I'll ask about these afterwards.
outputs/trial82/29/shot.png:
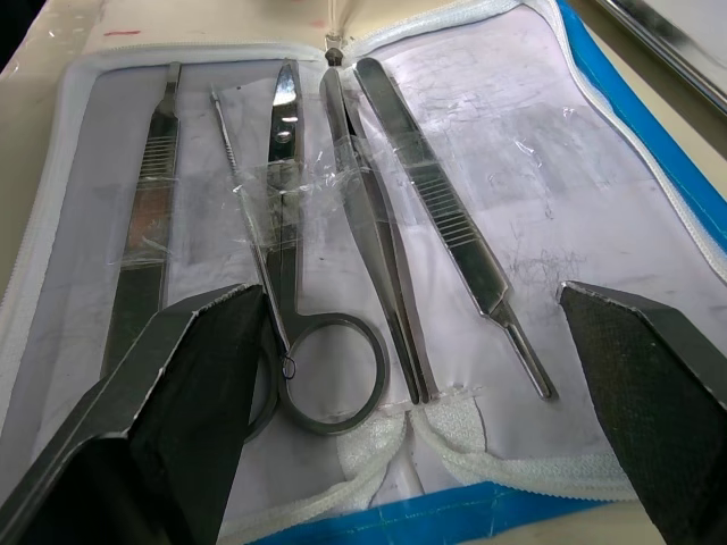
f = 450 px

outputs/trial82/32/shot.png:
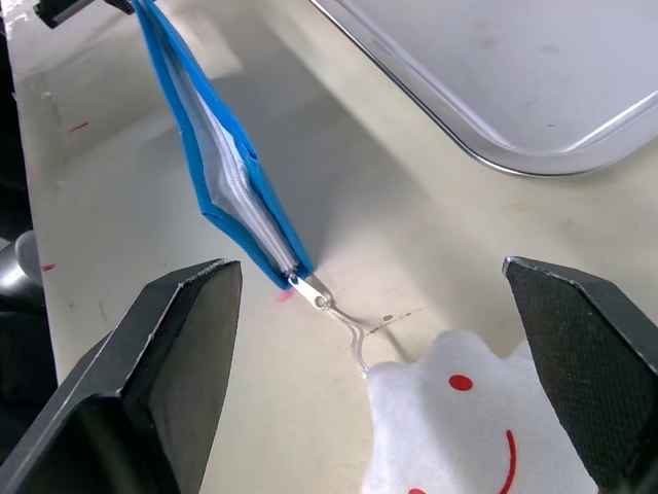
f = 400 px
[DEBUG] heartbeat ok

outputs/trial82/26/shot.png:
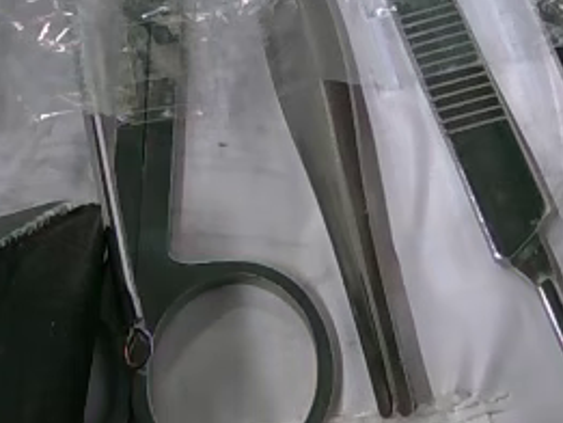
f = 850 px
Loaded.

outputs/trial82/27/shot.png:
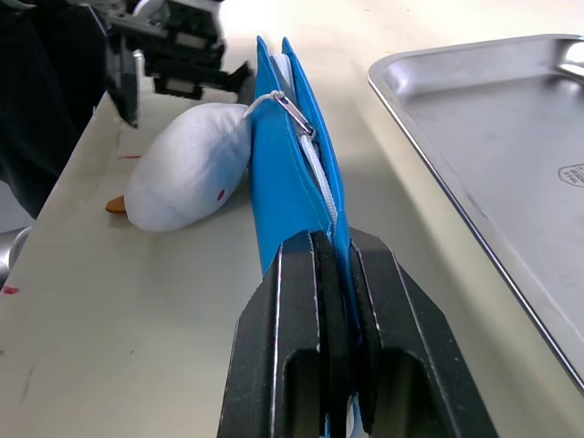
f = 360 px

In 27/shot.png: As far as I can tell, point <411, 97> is 27.9 cm from the camera.
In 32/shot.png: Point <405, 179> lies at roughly 20.4 cm from the camera.
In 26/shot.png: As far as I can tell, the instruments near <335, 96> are 11.3 cm from the camera.
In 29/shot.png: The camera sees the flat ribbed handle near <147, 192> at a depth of 12.2 cm.
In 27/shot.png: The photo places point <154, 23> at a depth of 23.1 cm.
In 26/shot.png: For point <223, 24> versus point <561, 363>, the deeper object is point <223, 24>.
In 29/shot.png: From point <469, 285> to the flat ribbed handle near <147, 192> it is 8.9 cm.
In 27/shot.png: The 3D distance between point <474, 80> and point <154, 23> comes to 24.7 cm.
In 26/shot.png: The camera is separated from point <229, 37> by 11.8 cm.
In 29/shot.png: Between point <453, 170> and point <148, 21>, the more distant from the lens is point <148, 21>.
